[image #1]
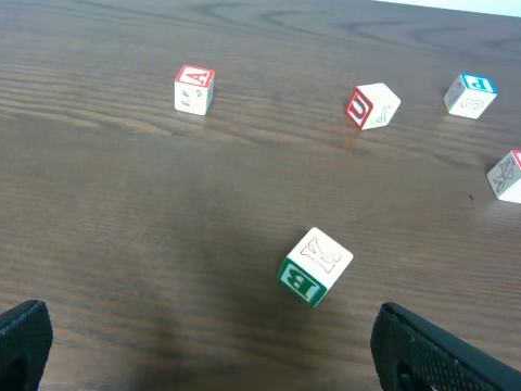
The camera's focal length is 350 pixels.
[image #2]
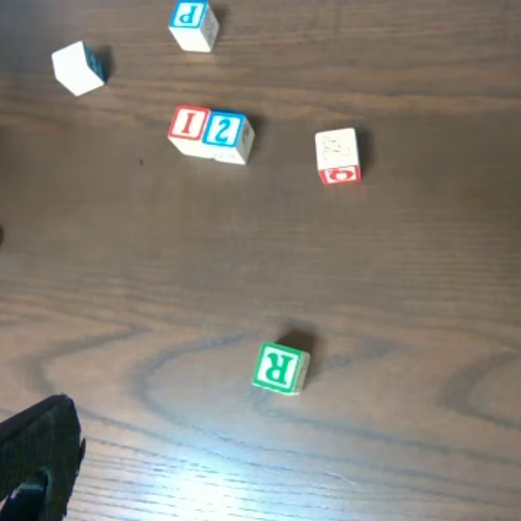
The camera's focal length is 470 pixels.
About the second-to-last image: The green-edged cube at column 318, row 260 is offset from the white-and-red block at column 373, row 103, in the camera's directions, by 8.2cm to the left, 11.9cm down and 10.4cm back.
